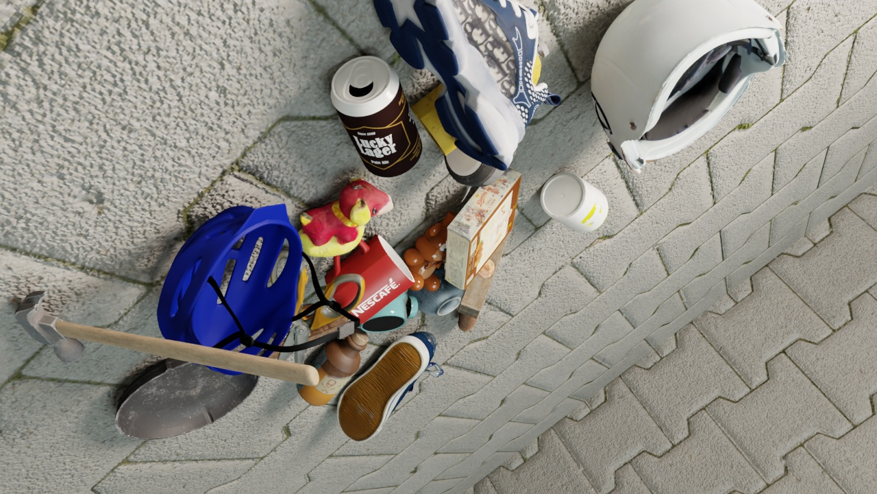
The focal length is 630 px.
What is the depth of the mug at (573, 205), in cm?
106.2
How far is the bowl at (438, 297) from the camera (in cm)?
109.0
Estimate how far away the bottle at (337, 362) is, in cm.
106.0
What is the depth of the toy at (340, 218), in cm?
78.1
